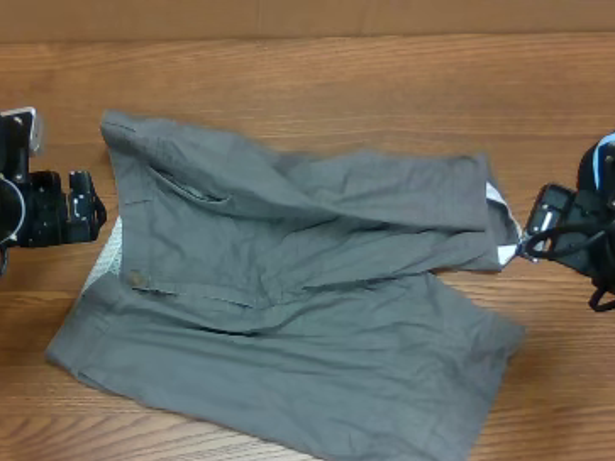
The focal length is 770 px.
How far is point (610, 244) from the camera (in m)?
0.606
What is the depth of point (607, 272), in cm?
63.4
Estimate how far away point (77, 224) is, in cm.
72.8
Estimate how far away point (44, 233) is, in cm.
71.5
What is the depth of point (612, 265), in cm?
61.7
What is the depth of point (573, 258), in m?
0.649
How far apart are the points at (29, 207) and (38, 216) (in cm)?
1.2
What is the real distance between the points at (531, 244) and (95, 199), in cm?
41.5
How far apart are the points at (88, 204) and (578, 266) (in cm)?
43.9
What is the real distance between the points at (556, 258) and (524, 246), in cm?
3.5
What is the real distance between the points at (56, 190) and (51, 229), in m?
0.036
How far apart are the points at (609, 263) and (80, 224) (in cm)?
46.2
